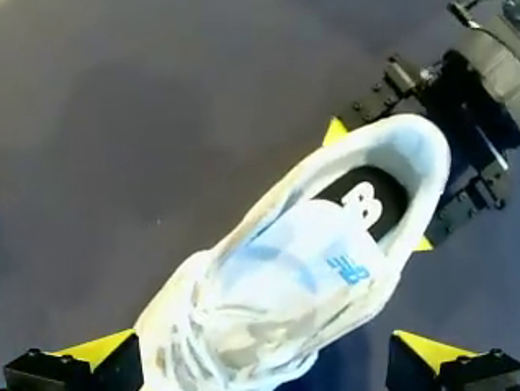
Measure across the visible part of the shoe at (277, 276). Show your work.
Real size: about 7.5 cm
Edges: (236, 227), (333, 341)
Size in pixels = sqrt((333 - 236)^2 + (341 - 227)^2) = 150 px
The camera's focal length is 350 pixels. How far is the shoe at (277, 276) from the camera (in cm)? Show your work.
Distance = focal length * real size / size in pixels = 350 * 7.5 / 150 = 17.5 cm
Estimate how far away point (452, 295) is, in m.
0.270
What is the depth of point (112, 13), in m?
0.339
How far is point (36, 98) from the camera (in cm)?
30.5
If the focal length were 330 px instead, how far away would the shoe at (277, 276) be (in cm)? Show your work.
Distance = focal length * real size / size in pixels = 330 * 7.5 / 150 = 16.5 cm
